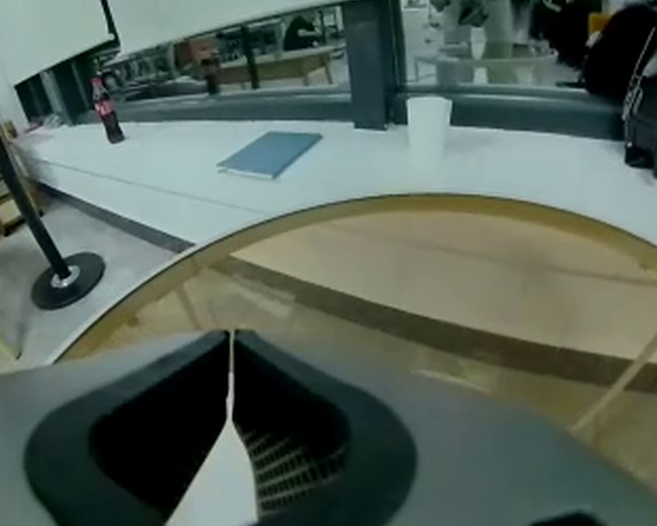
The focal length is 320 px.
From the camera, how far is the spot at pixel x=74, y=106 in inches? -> 48.3 inches.
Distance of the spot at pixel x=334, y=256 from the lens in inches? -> 14.4 inches.
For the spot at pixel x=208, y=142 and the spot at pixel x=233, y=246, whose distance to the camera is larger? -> The spot at pixel x=208, y=142.
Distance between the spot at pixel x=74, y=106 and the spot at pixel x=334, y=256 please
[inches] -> 70.9 inches.
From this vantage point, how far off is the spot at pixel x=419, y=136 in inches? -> 21.3 inches.
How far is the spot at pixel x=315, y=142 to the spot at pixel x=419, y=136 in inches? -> 9.1 inches.
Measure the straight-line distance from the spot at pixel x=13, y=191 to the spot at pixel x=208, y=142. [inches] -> 24.7 inches.
